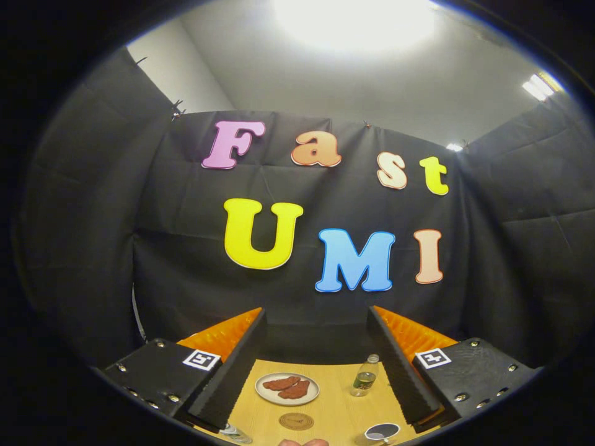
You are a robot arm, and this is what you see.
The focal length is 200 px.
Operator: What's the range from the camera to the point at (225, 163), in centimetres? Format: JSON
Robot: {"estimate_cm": 83.3}
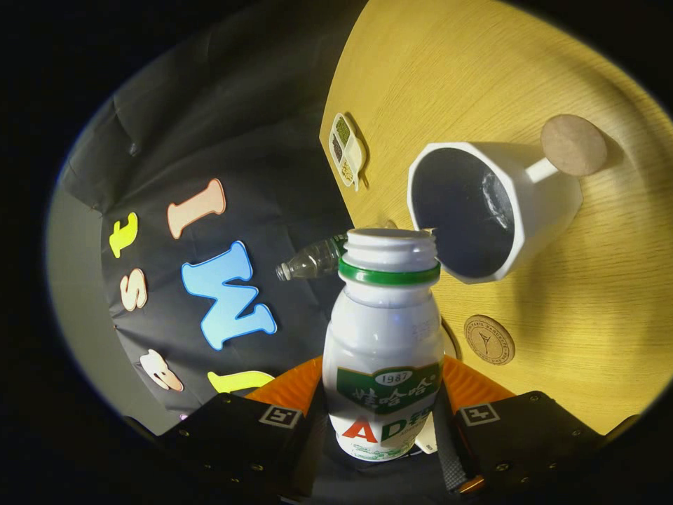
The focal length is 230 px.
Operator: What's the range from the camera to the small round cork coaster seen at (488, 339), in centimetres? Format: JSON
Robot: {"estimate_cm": 24.4}
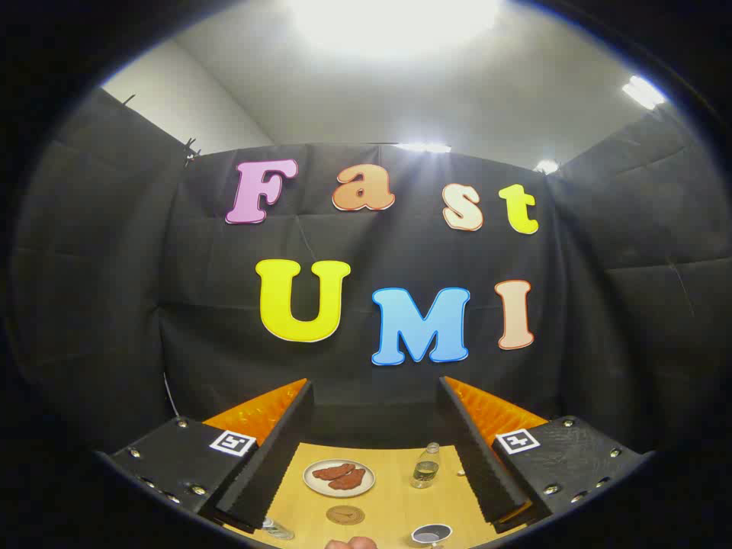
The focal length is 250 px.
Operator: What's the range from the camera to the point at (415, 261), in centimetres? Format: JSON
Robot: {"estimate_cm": 82.8}
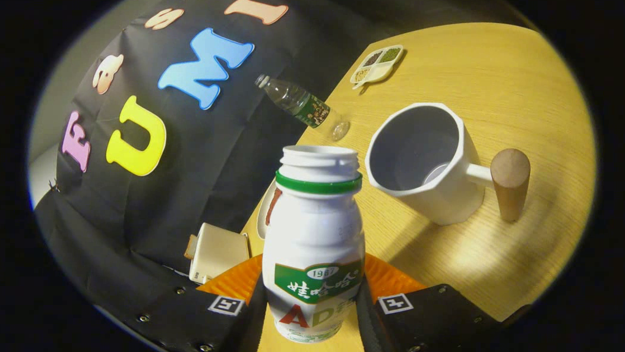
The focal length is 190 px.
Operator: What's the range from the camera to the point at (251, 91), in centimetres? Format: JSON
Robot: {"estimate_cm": 58.8}
